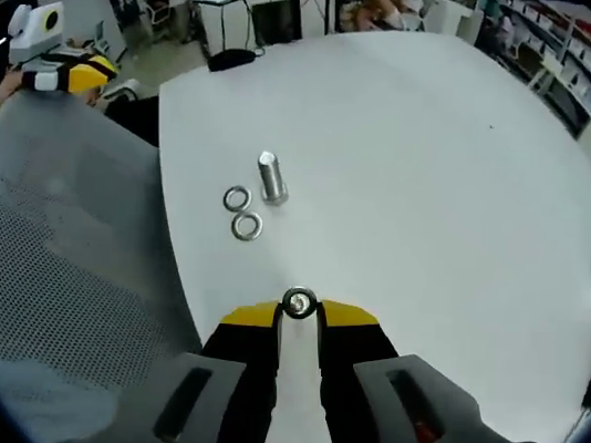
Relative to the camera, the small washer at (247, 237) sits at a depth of 10.0 in.
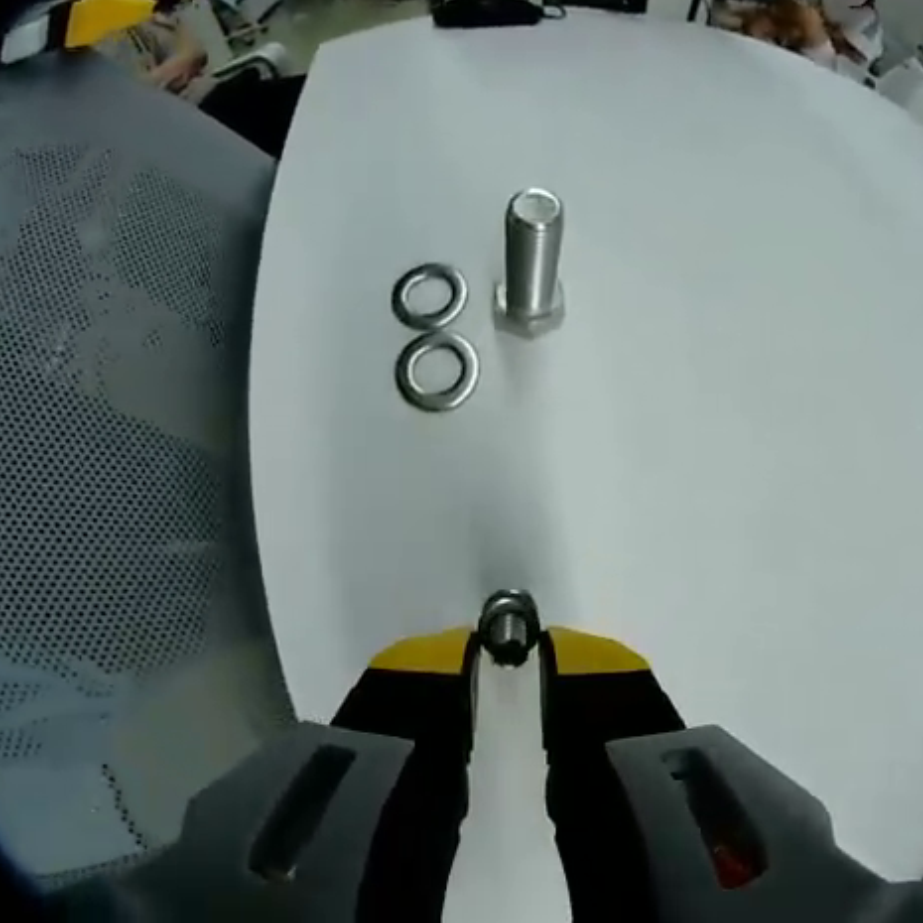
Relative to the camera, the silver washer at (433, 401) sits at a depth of 6.9 in.
